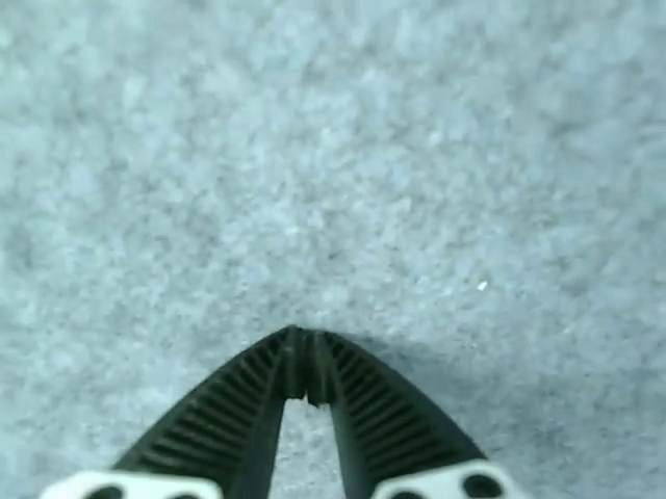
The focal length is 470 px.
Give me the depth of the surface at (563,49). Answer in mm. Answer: The z-distance from the camera to the surface at (563,49) is 82 mm.
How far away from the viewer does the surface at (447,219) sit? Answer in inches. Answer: Along the camera's viewing axis, the surface at (447,219) is 3.8 in out.
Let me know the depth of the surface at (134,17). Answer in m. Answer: The estimated depth of the surface at (134,17) from the camera is 0.079 m.
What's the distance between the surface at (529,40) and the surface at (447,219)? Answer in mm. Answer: Straight-line distance, the surface at (529,40) to the surface at (447,219): 36 mm.
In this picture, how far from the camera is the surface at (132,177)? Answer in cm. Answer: Along the camera's viewing axis, the surface at (132,177) is 9.3 cm out.
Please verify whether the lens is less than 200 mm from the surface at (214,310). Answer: yes
